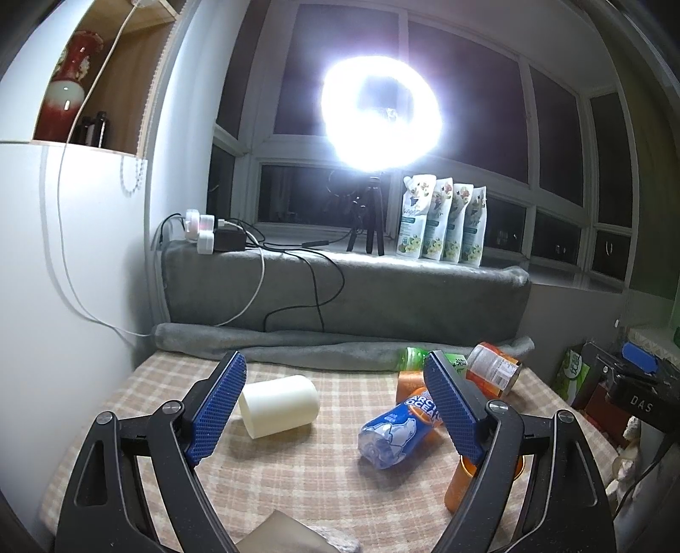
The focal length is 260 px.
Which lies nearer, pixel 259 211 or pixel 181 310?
pixel 181 310

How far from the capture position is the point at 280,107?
104.6 cm

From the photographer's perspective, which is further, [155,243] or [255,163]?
[255,163]

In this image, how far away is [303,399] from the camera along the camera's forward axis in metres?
0.306

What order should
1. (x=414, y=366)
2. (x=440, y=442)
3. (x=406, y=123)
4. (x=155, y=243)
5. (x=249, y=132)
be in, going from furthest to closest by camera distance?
(x=249, y=132)
(x=406, y=123)
(x=155, y=243)
(x=414, y=366)
(x=440, y=442)

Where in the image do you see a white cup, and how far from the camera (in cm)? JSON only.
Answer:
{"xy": [279, 405], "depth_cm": 28.7}

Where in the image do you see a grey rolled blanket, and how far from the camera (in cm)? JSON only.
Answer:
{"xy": [340, 345], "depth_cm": 47.6}

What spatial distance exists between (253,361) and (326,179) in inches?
38.51

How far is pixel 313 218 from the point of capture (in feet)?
4.082

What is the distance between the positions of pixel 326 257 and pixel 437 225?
0.348 meters

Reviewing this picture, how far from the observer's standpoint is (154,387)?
33.5 cm

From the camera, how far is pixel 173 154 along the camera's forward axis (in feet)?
1.599

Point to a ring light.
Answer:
(381, 113)

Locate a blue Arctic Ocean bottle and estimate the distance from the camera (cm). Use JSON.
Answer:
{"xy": [398, 430], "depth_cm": 25.5}

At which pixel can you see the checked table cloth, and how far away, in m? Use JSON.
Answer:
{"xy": [298, 477], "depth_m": 0.240}

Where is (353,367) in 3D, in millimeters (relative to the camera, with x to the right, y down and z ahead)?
(34, 155, 466)

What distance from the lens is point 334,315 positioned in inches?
19.61

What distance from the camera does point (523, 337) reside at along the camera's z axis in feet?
1.647

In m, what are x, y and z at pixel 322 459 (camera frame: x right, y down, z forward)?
(-0.016, 0.218, 0.272)

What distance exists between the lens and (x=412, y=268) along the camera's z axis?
49.0cm

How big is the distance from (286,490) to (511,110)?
192.1 centimetres

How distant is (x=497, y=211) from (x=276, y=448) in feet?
4.993
